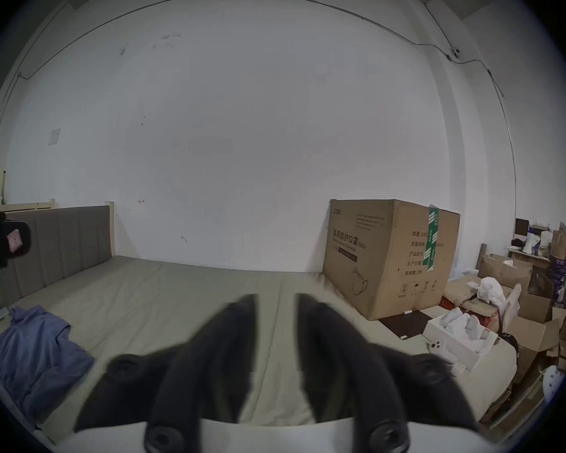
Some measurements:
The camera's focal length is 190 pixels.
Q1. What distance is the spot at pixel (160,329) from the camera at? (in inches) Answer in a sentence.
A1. The spot at pixel (160,329) lies at roughly 17.6 in from the camera.

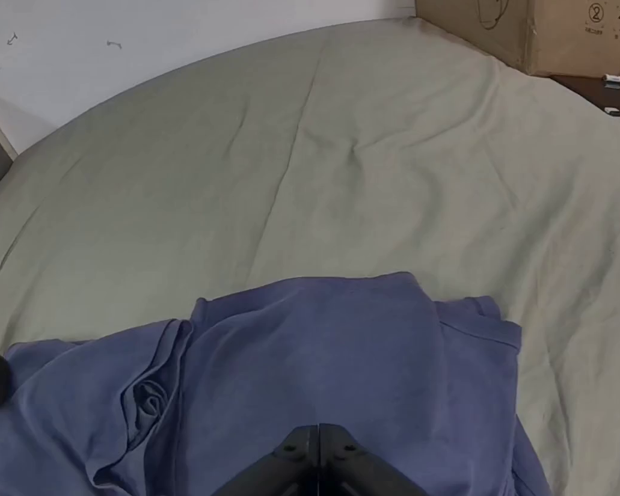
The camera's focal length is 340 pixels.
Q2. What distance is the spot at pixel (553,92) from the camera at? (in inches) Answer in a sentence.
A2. The spot at pixel (553,92) lies at roughly 16.5 in from the camera.

